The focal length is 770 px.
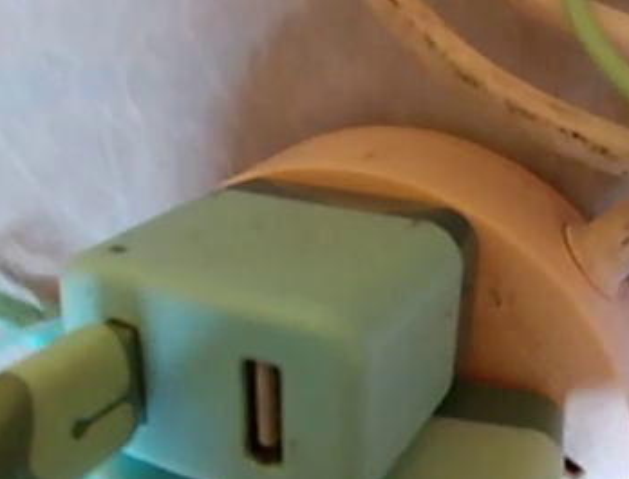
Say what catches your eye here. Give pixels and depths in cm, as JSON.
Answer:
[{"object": "largest plug", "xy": [273, 347], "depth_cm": 7.4}, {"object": "round cream socket", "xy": [528, 243], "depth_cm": 10.5}]

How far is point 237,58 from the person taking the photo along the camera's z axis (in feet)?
0.51

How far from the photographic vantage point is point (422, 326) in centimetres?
8.4

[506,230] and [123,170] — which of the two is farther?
[123,170]

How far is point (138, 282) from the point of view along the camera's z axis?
7.8 centimetres

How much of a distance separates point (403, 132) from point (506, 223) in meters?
0.03

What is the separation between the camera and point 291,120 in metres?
0.15

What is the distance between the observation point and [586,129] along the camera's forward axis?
0.11 m

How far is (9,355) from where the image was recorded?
0.23 metres

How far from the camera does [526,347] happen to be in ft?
0.35

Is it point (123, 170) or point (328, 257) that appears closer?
point (328, 257)

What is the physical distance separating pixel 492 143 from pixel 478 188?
0.02 m

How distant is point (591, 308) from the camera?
0.349ft

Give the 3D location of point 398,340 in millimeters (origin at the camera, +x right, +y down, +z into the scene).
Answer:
(9, 10, 78)

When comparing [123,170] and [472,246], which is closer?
[472,246]

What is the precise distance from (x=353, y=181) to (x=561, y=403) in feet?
0.15

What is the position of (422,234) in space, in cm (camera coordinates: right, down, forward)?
(1.3, -0.1, 9.3)

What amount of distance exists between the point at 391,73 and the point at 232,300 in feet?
0.26
